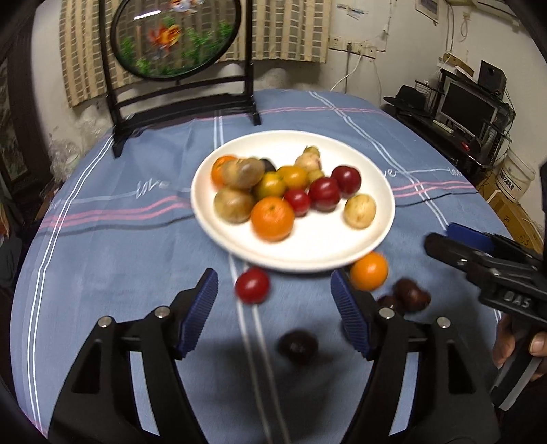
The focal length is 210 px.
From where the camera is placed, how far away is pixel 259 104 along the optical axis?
520mm

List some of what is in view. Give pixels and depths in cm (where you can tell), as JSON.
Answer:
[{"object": "red fruit", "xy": [252, 285], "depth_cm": 16.6}, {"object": "black stand", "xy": [174, 37]}, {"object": "monitor", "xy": [468, 106]}, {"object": "white plate", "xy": [307, 246], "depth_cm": 21.8}]

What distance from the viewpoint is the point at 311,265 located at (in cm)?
17.1

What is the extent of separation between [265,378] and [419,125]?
1337mm

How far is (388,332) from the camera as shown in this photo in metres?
0.061

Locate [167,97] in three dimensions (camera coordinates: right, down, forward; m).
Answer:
(-0.566, -0.638, 0.888)

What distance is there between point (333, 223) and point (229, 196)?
123mm

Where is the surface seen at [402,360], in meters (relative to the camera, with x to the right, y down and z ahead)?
(0.042, 0.046, 0.046)

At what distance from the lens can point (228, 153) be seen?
0.299 metres

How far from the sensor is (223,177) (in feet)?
0.699

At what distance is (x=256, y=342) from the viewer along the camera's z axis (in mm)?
154

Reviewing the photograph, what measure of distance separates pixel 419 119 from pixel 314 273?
3.881 feet

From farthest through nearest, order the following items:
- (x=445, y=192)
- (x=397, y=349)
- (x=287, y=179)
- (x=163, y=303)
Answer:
(x=445, y=192) > (x=287, y=179) > (x=163, y=303) > (x=397, y=349)

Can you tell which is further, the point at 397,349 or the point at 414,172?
the point at 414,172

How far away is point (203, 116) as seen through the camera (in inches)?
18.72

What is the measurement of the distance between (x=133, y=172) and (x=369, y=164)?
39.2 cm

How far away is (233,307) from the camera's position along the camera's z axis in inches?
6.87

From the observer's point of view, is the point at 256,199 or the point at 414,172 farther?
the point at 414,172
